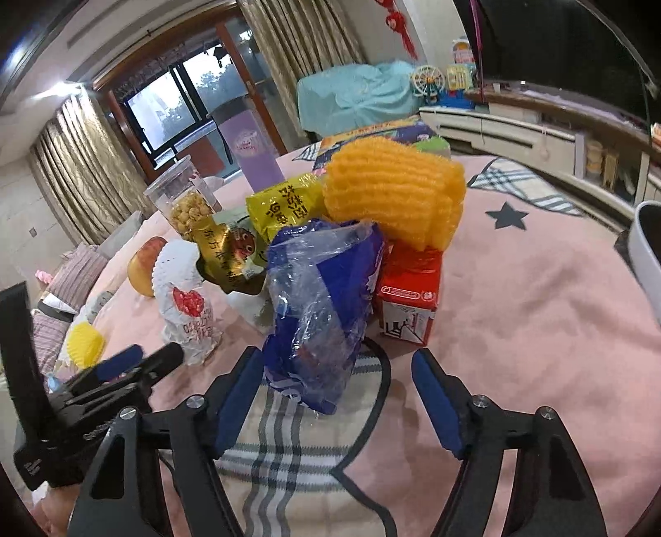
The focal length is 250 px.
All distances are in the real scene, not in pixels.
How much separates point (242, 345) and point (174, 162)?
398.7 cm

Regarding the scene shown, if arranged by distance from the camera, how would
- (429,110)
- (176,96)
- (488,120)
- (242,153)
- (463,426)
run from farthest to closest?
(176,96) > (429,110) > (488,120) > (242,153) > (463,426)

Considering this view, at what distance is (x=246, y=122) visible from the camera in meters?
0.34

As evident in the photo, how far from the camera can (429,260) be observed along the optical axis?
13.5 centimetres

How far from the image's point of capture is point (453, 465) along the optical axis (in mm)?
91

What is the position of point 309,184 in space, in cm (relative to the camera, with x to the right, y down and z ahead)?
(-1.7, -6.5, 15.6)

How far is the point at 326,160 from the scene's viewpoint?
1.054 feet

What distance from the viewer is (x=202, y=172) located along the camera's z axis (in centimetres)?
312.3

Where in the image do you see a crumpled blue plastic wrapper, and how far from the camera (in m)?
[322,306], 0.110 m

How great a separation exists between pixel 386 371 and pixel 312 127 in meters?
2.32

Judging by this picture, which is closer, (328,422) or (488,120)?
(328,422)

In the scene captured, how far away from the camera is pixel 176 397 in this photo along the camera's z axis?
0.18m

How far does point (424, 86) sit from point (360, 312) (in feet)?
6.27

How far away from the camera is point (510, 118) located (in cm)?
87.9

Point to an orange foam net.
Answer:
(397, 198)

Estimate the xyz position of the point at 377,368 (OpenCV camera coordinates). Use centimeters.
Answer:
(2.5, 5.1, 14.7)

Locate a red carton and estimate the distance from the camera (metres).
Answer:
(409,302), 0.124 metres

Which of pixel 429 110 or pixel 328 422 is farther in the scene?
pixel 429 110

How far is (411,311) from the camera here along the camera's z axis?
0.419 feet

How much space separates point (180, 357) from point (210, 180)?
6.725 feet
